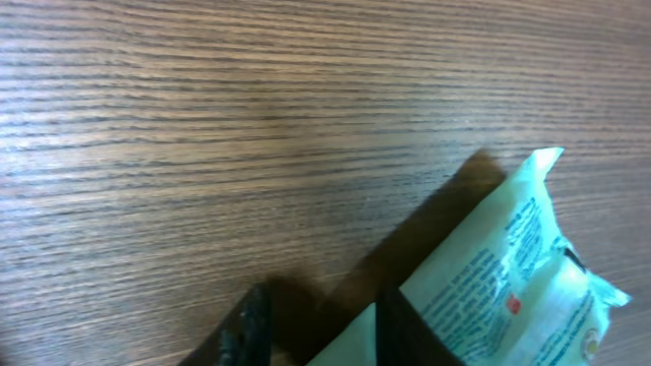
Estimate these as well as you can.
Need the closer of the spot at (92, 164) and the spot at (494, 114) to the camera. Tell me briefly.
Going with the spot at (92, 164).
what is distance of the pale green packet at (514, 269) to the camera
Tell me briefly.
Somewhere near 10.7 cm.
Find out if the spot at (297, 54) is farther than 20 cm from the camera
no
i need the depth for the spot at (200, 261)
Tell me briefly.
Close to 9.6 cm.
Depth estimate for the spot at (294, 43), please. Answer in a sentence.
It's 10.1 cm away.
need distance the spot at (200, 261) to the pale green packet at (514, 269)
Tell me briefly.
Around 9.9 cm.
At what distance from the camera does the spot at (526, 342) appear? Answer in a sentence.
It's about 10.4 cm away.
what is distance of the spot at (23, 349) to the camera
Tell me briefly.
Roughly 8.3 cm from the viewpoint.
